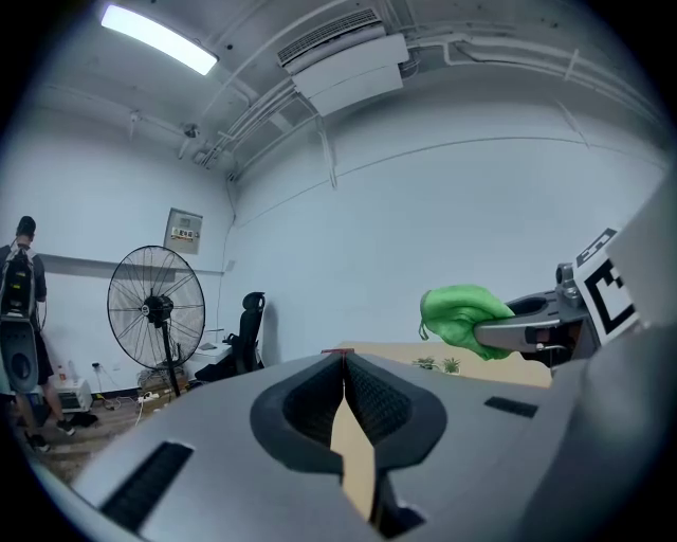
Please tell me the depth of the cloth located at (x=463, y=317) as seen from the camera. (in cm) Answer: 17 centimetres
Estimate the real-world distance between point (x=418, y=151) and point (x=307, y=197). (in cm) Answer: 106 centimetres
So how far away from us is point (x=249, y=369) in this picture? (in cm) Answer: 115 centimetres
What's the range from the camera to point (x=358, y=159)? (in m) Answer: 1.24 metres
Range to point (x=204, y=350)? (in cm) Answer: 92 centimetres
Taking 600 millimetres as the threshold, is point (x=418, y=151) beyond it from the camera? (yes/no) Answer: Yes
